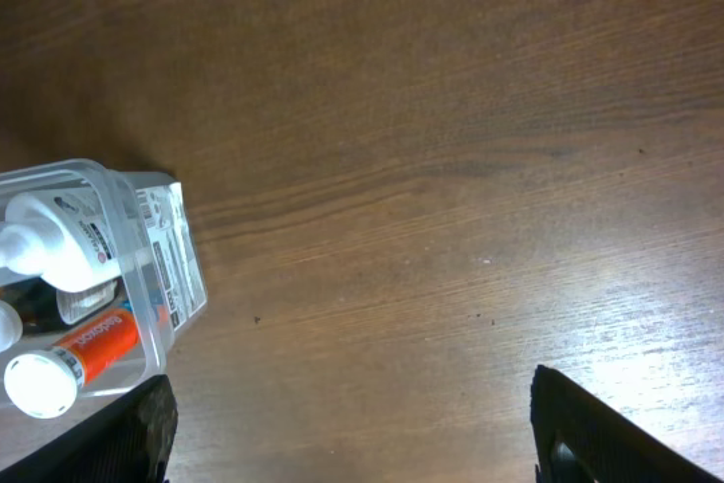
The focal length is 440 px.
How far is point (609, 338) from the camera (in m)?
0.305
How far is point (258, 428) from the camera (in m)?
0.355
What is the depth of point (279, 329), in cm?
33.5
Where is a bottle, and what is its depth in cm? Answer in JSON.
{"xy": [48, 243], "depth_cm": 22.3}
